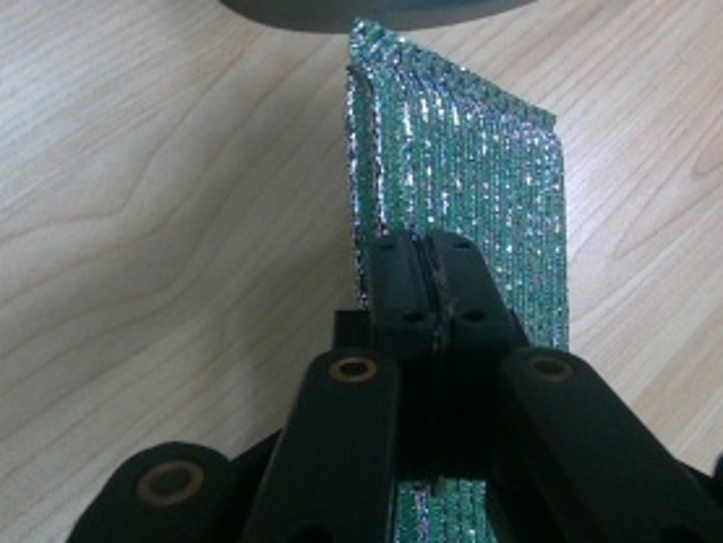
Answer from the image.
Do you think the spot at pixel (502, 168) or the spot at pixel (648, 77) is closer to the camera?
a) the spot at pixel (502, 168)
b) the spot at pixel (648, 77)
a
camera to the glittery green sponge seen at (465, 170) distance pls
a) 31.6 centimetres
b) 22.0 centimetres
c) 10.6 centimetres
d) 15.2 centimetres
d
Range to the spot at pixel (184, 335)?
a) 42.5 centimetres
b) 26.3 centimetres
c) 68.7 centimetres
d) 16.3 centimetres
d
